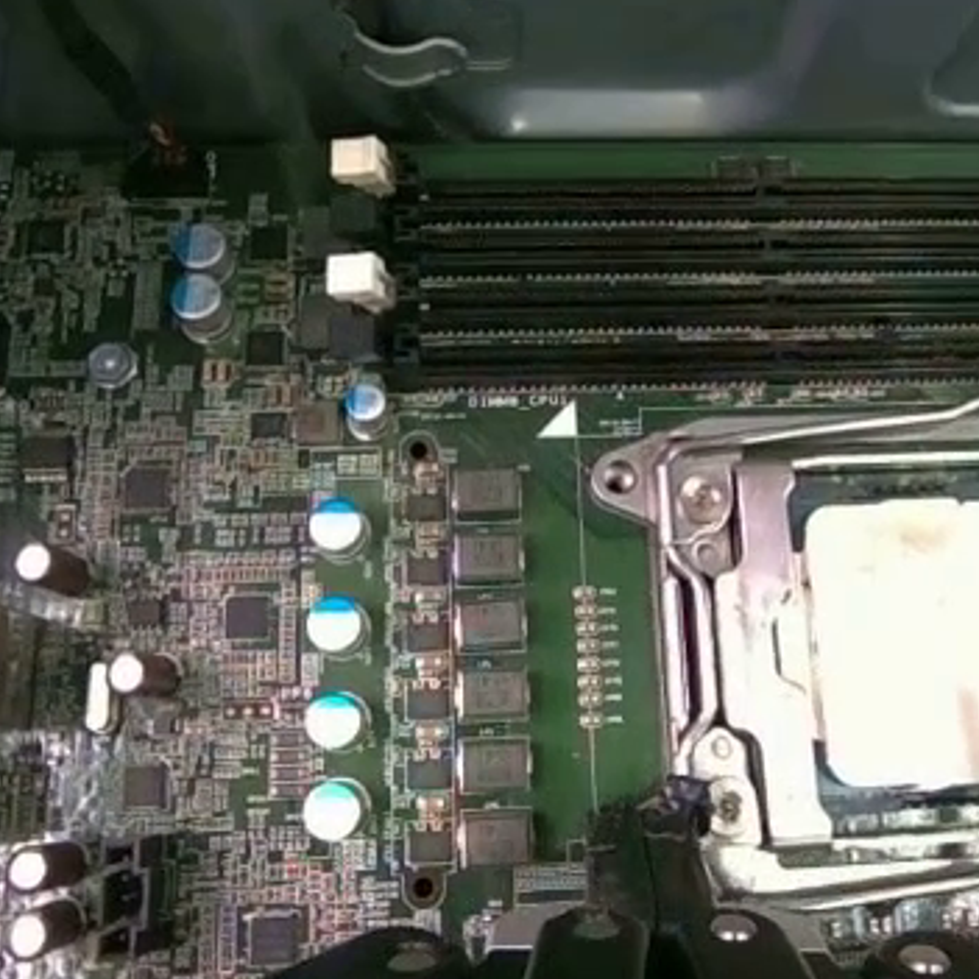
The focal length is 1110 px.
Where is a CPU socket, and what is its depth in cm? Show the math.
Position in the image: (921, 659)
Opposite edges: (904, 414), (947, 892)
Span in the image = sqrt((947 - 904)^2 + (892 - 414)^2) = 480 px
True span: about 7.6 cm
Distance = focal length * true span / span in the image = 1110 * 7.6 / 480 = 17.6 cm
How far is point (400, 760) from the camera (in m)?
0.17
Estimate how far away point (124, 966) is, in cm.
15.7
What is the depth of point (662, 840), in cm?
13.8
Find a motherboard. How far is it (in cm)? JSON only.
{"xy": [369, 489], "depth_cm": 18.0}
